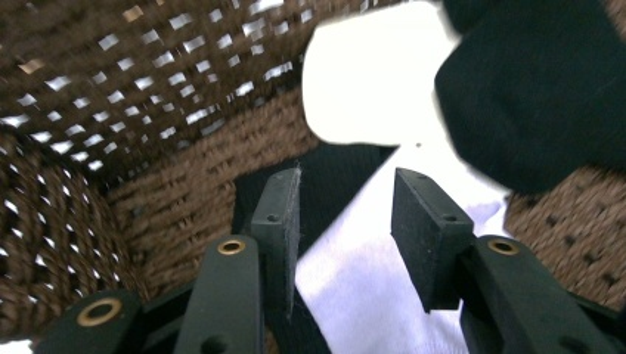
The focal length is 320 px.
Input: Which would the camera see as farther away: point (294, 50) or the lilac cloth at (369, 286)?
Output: Point (294, 50).
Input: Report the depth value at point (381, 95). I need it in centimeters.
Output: 16.8 cm.
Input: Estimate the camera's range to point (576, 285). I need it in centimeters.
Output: 14.5 cm.
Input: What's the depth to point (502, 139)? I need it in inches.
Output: 5.5 in.
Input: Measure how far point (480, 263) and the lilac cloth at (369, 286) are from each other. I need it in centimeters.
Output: 7.0 cm.
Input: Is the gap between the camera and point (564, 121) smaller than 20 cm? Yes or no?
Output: Yes.
